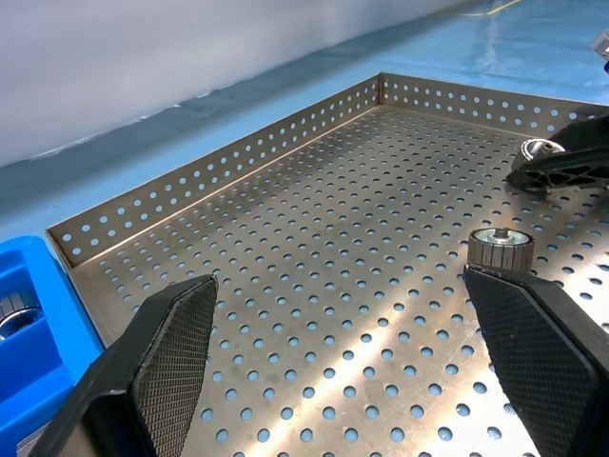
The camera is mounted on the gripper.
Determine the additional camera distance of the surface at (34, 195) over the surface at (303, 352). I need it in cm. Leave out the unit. 21.8
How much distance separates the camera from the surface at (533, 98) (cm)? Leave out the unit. 35.8
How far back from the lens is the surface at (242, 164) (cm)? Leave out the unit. 40.1
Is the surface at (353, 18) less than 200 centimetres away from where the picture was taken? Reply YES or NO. YES
